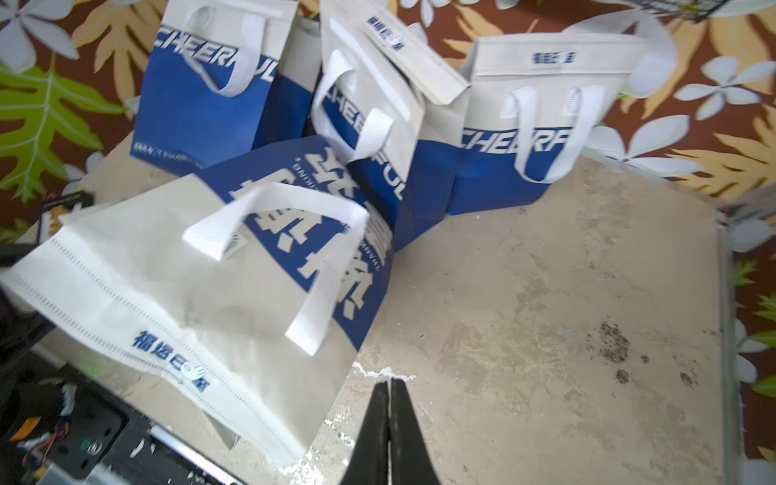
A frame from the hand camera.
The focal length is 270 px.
### Tool tip moves 10 centimeters along its heading. Still short of the blue-and-white takeout bag at [165, 292] afterwards? Yes or no?
no

### Test item: indicate whether the blue-and-white takeout bag at [165, 292] is located left or right of the gripper. Tell me briefly.
The blue-and-white takeout bag at [165, 292]? left.

